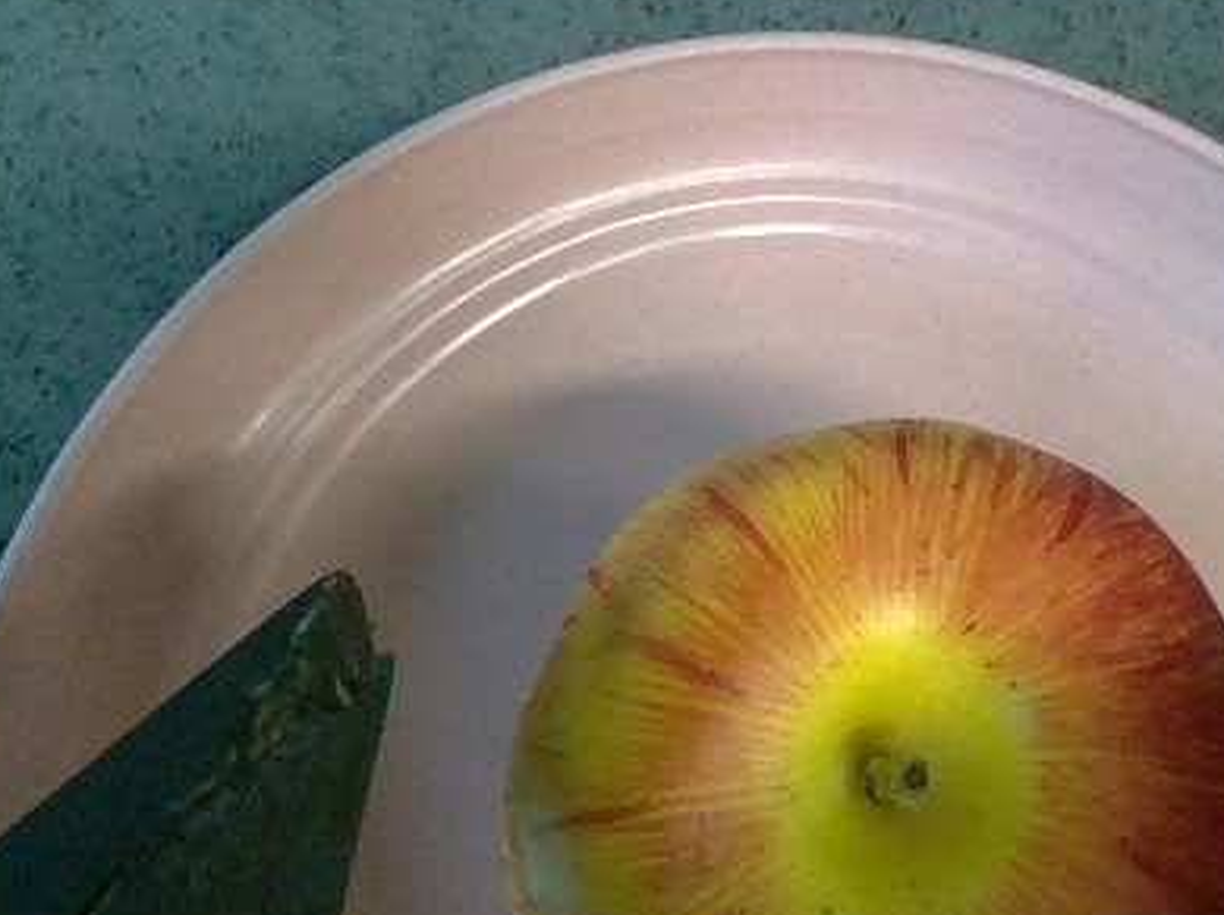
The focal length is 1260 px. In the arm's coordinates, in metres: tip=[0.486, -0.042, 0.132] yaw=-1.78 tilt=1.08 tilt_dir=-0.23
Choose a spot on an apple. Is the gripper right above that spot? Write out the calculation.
Apple: pixel (892, 765)
Spot straight below the gripper: (865, 610)
Error right in the picture ≈ 0.002 m
Error up in the picture ≈ -0.012 m
Picture right, in the arm's axes = (cos(yaw), sin(yaw)) = (cos(-1.78), sin(-1.78)) = (-0.208, -0.978)
Picture up, in the arm's axes = (-sin(yaw), cos(yaw)) = (0.978, -0.208)
Move = error right * picture right + error up * picture up = 0.002 * (-0.208, -0.978) + (-0.012) * (0.978, -0.208) = (-0.012, 0.001) m
Target = tip + move = (0.486, -0.042) + (-0.012, 0.001) = (0.474, -0.041) m
Distance to move = sqrt((-0.012)^2 + 0.001^2) = 0.012 m
Lined up (within 0.02 m)? 0.012 < 0.02, so yes
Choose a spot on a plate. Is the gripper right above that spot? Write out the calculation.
Plate: pixel (797, 231)
Spot straight below the gripper: (865, 610)
Error right in the picture ≈ -0.001 m
Error up in the picture ≈ 0.080 m
Picture right, in the arm's axes = (cos(yaw), sin(yaw)) = (cos(-1.78), sin(-1.78)) = (-0.208, -0.978)
Picture up, in the arm's axes = (-sin(yaw), cos(yaw)) = (0.978, -0.208)
Move = error right * picture right + error up * picture up = -0.001 * (-0.208, -0.978) + 0.080 * (0.978, -0.208) = (0.078, -0.016) m
Target = tip + move = (0.486, -0.042) + (0.078, -0.016) = (0.564, -0.058) m
Distance to move = sqrt(0.078^2 + (-0.016)^2) = 0.080 m
Lined up (within 0.02 m)? 0.080 >= 0.02, so no
